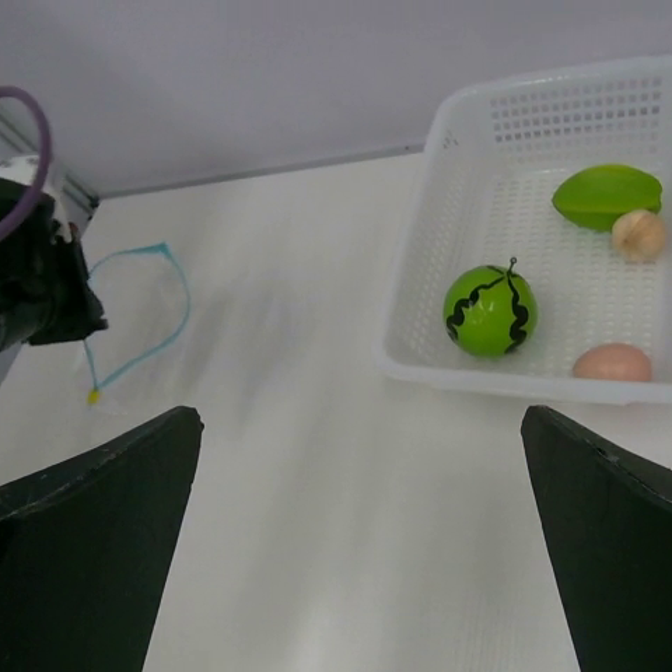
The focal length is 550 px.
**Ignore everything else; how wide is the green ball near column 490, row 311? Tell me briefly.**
I'd put it at 7.8 cm.

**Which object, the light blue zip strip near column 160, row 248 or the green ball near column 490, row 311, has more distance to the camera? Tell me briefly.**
The farther one is the light blue zip strip.

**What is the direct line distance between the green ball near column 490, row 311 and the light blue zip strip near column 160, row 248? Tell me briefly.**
Best guess: 55.6 cm.

